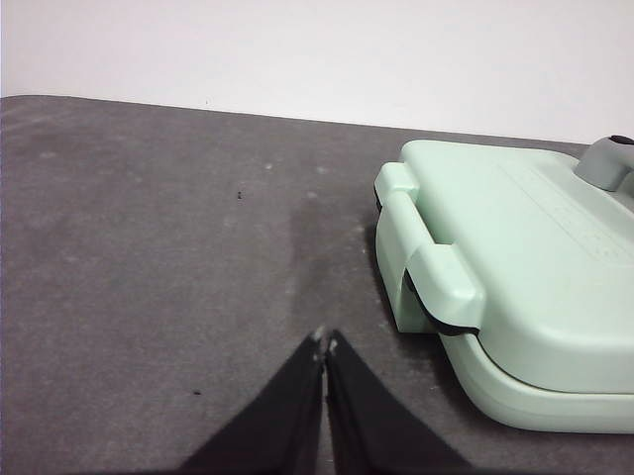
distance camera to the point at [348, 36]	65 cm
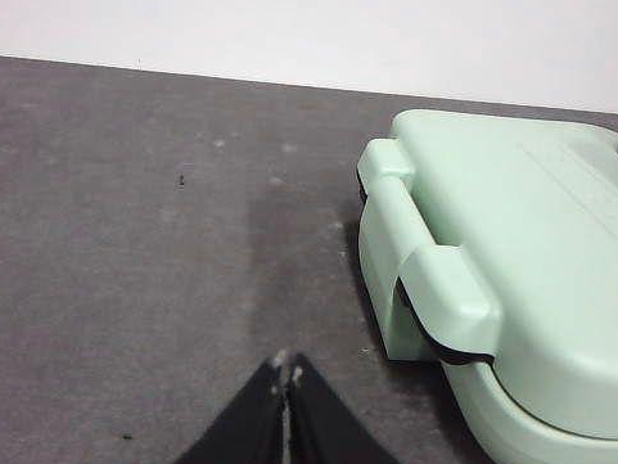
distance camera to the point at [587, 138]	39 cm
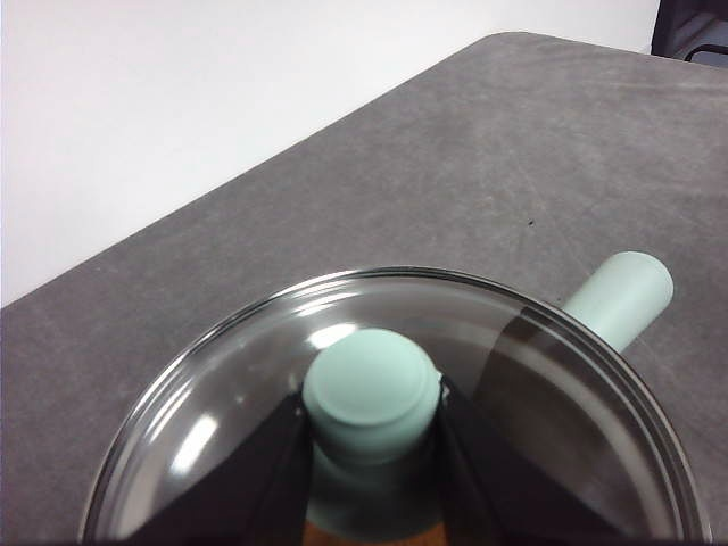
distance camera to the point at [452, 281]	19 cm
